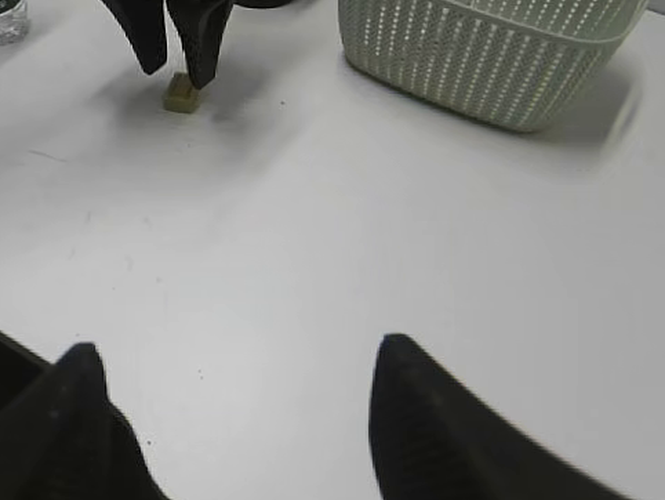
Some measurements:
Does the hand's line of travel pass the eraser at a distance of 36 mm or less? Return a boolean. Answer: False
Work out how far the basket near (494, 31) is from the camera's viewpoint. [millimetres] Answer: 442 mm
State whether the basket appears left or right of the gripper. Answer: Right
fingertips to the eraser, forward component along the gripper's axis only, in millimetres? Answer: 407 mm
